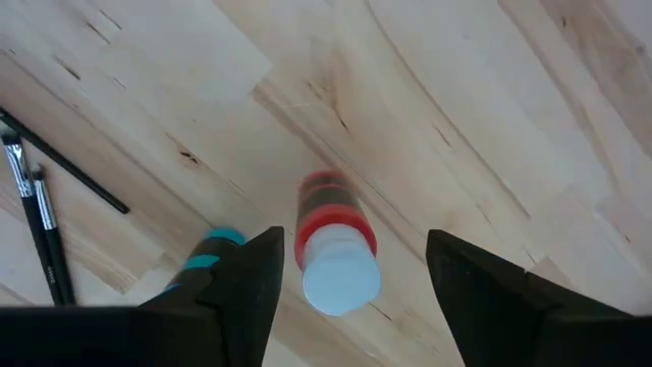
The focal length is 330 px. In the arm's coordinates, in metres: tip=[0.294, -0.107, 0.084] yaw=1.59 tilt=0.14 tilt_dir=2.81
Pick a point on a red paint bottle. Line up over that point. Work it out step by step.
Red paint bottle: pixel (334, 250)
Spot straight below the gripper: (354, 228)
Gap right in the picture ≈ -0.008 m
Gap up in the picture ≈ -0.003 m
Picture right, in the arm's axes = (cos(yaw), sin(yaw)) = (cos(1.59), sin(1.59)) = (-0.019, 1.000)
Picture up, in the arm's axes = (-sin(yaw), cos(yaw)) = (-1.000, -0.019)
Move = gap right * picture right + gap up * picture up = -0.008 * (-0.019, 1.000) + (-0.003) * (-1.000, -0.019) = (0.003, -0.008) m
Goal = tip + move = (0.294, -0.107) + (0.003, -0.008) = (0.297, -0.115) m
Distance to move = sqrt(0.003^2 + (-0.008)^2) = 0.009 m
Lined up before the move (within 0.02 m)? 0.009 < 0.02, so yes
